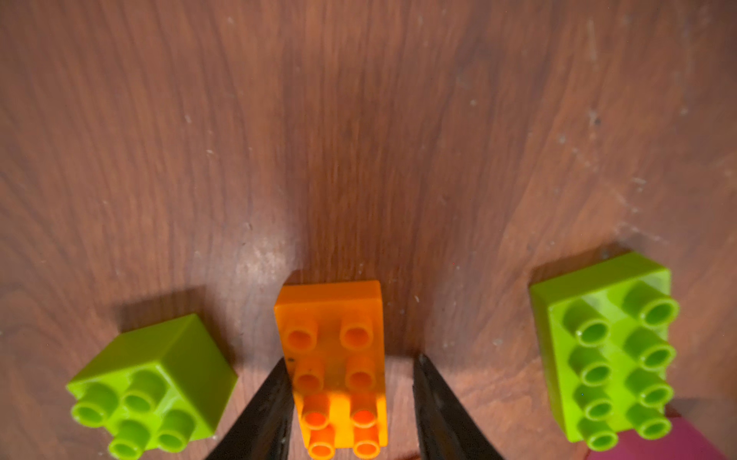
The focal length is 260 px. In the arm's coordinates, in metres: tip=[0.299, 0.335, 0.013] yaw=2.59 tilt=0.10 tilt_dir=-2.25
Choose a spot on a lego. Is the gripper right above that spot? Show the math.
Lego: at (332, 338)
Going straight down, the gripper lands at: (358, 373)
Gap right in the picture ≈ -0.009 m
Gap up in the picture ≈ 0.024 m
Picture right, in the arm's axes = (cos(yaw), sin(yaw)) = (cos(2.59), sin(2.59)) = (-0.852, 0.524)
Picture up, in the arm's axes = (-sin(yaw), cos(yaw)) = (-0.524, -0.852)
Move = gap right × picture right + gap up × picture up = -0.009 × (-0.852, 0.524) + 0.024 × (-0.524, -0.852) = (-0.005, -0.025) m
Target = tip + move = (0.299, 0.335) + (-0.005, -0.025) = (0.294, 0.310) m
Length of the move = √((-0.005)² + (-0.025)²) = 0.025 m
Lined up (within 0.02 m)? 0.025 ≥ 0.02, so no
